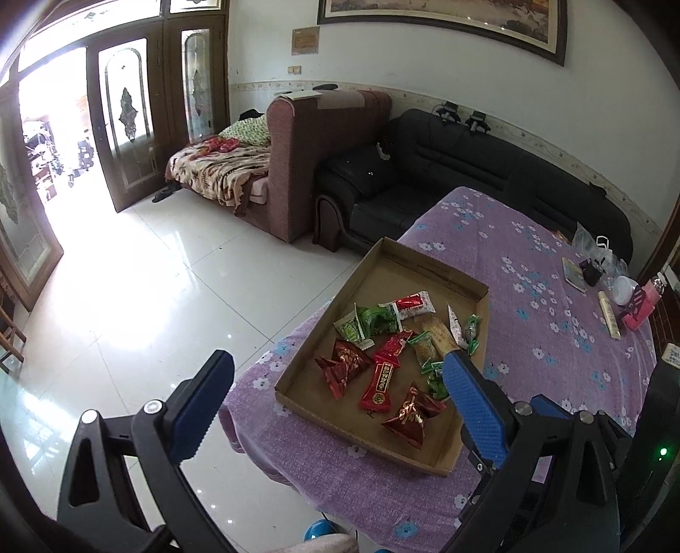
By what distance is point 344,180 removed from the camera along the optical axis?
130.0 cm

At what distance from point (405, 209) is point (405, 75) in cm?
108.2

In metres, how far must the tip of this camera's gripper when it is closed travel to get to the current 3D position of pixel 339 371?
0.143

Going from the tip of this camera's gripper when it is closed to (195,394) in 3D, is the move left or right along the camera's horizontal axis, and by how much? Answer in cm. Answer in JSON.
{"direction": "left", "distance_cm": 4.9}

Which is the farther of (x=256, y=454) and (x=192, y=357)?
(x=192, y=357)

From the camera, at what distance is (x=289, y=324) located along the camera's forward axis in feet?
3.988

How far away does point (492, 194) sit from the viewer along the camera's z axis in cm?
125.6

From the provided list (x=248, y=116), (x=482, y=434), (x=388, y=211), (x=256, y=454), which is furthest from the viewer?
(x=248, y=116)

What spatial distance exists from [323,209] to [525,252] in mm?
1141

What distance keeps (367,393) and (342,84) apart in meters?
2.210

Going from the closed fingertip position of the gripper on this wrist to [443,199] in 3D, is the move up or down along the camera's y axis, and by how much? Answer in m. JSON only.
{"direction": "up", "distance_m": 0.259}

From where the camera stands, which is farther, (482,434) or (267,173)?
(267,173)

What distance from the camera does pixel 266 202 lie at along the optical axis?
147.8cm

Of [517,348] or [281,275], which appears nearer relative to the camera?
[517,348]

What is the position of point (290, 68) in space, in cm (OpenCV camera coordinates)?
(-43.5, -195.1, 179.4)

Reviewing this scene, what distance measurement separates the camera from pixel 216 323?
3.873 feet

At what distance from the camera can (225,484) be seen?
67.4 centimetres

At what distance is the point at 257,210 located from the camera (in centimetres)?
157.1

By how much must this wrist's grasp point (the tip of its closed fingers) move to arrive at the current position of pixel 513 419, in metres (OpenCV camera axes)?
(0.056, 0.010, -0.070)

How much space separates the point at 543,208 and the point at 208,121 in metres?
3.242

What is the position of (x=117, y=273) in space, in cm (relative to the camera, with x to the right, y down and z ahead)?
(-152.2, -4.6, 133.2)

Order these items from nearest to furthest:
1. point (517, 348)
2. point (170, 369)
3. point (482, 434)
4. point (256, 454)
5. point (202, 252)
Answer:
point (482, 434) → point (256, 454) → point (517, 348) → point (170, 369) → point (202, 252)

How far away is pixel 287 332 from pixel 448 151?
4.462 feet

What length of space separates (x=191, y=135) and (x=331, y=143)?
2038mm

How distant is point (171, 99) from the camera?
69.34 inches

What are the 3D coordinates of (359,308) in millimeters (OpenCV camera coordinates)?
(28, 35, 329)

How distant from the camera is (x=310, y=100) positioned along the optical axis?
1.016 m
